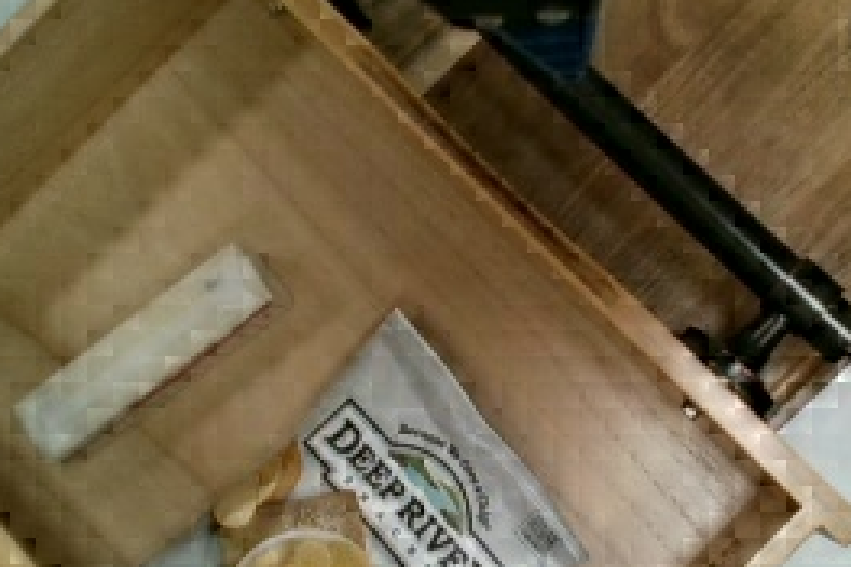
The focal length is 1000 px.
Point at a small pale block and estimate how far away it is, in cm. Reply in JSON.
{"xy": [143, 351], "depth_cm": 42.1}
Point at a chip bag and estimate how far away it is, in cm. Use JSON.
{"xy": [380, 558], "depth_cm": 40.3}
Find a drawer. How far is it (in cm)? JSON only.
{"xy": [364, 247], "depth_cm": 45.4}
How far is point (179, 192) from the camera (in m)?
0.464
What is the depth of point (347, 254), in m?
0.454
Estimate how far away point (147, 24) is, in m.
0.442
